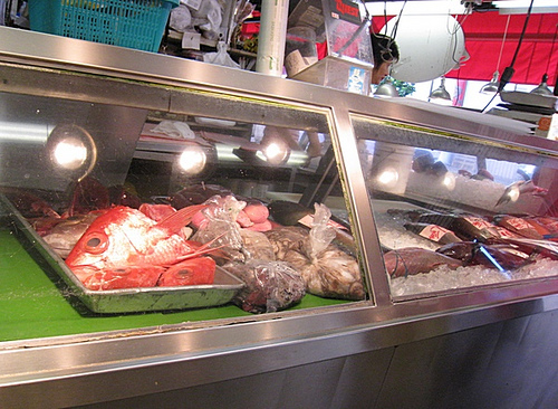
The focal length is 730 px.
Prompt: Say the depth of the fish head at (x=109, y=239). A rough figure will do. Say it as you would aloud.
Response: One hundred seventy-seven centimetres

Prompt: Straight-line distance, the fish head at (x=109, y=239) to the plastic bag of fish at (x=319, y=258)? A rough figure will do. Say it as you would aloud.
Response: Sixty-two centimetres

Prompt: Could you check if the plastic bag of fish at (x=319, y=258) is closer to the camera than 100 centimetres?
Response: No

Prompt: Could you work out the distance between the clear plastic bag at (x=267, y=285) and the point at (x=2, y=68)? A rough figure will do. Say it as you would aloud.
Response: Eighty centimetres

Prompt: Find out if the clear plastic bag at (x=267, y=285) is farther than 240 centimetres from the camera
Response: No

